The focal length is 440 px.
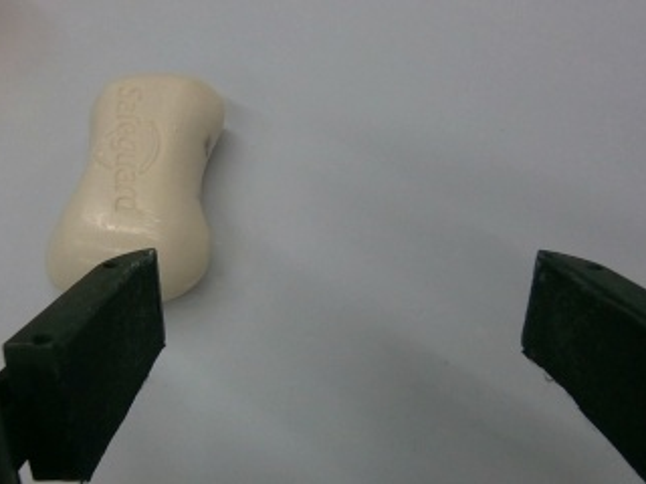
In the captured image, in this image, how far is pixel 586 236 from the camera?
0.531 feet

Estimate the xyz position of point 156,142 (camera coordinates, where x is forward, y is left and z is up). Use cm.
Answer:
(14.2, 5.5, 3.3)

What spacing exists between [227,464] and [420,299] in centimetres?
7.8

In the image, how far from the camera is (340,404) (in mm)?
131

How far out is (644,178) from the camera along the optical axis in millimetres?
176

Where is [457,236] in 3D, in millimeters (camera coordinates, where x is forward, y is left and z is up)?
(160, -48, 2)

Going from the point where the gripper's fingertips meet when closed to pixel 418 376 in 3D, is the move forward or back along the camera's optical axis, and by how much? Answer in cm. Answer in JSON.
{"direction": "forward", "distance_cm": 2.3}

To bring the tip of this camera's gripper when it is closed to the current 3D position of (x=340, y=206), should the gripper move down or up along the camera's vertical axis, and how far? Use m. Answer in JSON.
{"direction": "up", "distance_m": 0.022}

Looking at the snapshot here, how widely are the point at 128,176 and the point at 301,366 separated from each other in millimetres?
80

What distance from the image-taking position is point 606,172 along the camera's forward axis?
0.177 meters

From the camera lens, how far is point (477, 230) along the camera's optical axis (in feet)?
0.531

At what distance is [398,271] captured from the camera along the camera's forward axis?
153mm

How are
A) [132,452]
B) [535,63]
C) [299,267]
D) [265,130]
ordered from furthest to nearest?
[535,63] → [265,130] → [299,267] → [132,452]

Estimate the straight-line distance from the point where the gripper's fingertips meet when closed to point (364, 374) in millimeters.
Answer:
40

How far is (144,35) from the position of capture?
0.214 meters

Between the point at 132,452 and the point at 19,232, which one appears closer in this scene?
the point at 132,452

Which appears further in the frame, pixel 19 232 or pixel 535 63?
pixel 535 63

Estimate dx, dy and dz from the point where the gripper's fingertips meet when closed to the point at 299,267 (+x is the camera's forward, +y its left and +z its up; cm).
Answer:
(4.0, 1.2, 0.0)

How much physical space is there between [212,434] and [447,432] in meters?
0.068

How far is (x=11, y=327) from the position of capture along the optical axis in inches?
5.47

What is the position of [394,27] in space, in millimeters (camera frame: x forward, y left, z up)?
(221, -36, 108)

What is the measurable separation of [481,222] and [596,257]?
0.040 m

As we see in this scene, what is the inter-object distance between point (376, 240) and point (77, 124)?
0.451 feet

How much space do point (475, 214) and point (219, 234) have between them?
9.5 centimetres

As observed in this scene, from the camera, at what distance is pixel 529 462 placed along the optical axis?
0.124m

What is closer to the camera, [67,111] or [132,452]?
[132,452]

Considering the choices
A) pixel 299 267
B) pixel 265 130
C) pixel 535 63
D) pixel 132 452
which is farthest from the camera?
pixel 535 63
